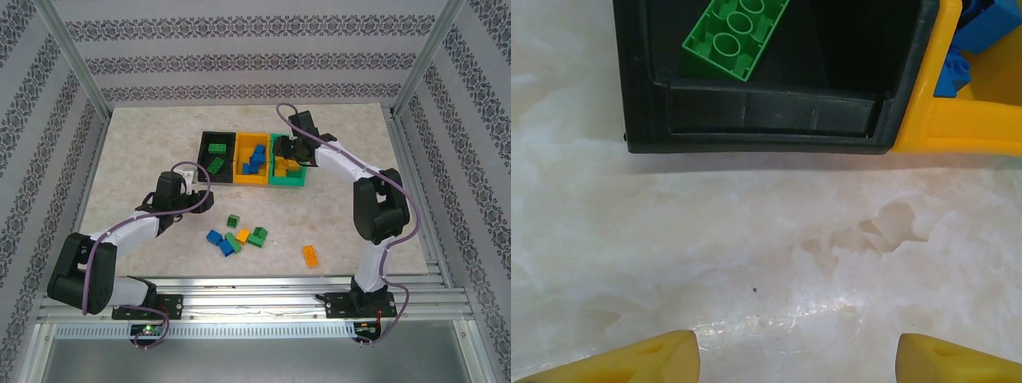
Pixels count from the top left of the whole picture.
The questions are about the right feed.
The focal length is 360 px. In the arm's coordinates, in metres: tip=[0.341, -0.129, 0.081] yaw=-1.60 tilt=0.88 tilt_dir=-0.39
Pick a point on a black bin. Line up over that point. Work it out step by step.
Black bin: at (774, 109)
Where the gripper would land: (735, 350)
Gap right in the picture ≈ 0.000 m
Gap up in the picture ≈ 0.094 m
Picture right, in the arm's axes = (cos(yaw), sin(yaw)) = (cos(-1.60), sin(-1.60)) = (-0.029, -1.000)
Picture up, in the arm's axes = (-sin(yaw), cos(yaw)) = (1.000, -0.029)
Move = gap right * picture right + gap up * picture up = 0.000 * (-0.029, -1.000) + 0.094 * (1.000, -0.029) = (0.094, -0.003) m
Target = tip + move = (0.341, -0.129) + (0.094, -0.003) = (0.435, -0.132) m
Length of the move = sqrt(0.094^2 + (-0.003)^2) = 0.094 m
Lined up before the move (within 0.02 m)? 0.094 >= 0.02, so no
